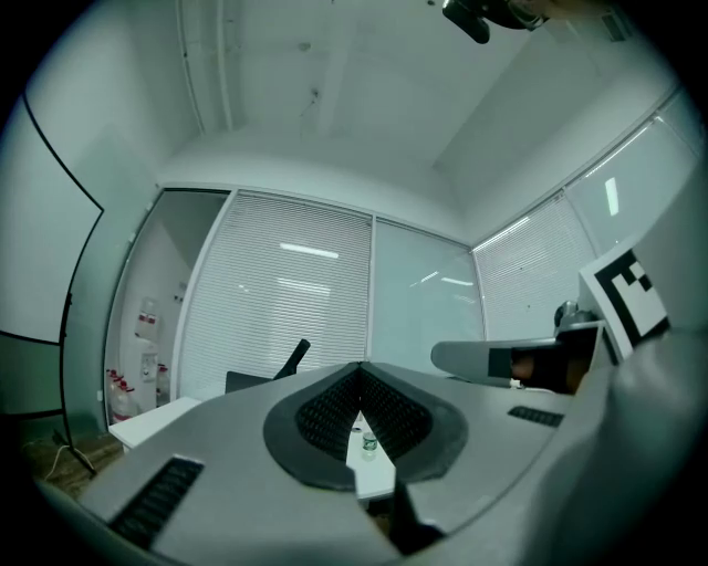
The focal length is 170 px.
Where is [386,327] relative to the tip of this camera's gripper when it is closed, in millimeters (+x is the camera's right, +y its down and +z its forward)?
(210, 270, 1029)

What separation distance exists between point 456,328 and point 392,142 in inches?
89.53

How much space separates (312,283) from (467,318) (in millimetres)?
1399

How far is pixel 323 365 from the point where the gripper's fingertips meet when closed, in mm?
986

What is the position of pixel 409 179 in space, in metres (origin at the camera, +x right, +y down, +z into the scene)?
(0.647, -1.227, 1.761)

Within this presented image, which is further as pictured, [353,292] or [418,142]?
[418,142]

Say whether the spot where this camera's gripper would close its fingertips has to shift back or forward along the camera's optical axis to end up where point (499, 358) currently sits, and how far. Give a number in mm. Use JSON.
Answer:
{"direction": "back", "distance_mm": 21}

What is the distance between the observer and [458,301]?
1.40 meters

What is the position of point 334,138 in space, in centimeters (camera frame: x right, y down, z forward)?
(-25.6, -175.0, 165.6)

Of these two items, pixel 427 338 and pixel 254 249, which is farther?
pixel 427 338

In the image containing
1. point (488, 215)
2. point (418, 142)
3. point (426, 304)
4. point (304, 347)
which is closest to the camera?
point (304, 347)

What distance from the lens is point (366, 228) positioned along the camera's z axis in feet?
4.53

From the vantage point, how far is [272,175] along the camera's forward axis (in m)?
1.25

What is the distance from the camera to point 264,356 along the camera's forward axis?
87.5 centimetres

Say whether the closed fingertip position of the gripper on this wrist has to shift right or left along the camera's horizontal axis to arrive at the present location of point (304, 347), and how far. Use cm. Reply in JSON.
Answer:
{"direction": "left", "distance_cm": 20.5}

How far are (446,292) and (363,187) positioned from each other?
4.134 ft

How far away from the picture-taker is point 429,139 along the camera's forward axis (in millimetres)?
1639

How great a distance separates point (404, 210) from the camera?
154.6cm

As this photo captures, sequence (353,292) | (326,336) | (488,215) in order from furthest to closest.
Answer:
(488,215), (353,292), (326,336)

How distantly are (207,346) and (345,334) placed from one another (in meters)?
0.88

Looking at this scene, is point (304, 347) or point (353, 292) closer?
point (304, 347)

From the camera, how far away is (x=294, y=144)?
1.45 metres

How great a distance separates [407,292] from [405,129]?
1.98m

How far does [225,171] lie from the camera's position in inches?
44.09

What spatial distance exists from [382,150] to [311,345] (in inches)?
92.17

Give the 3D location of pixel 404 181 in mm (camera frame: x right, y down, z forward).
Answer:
(559, -1155, 1712)

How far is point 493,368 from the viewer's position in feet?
0.29
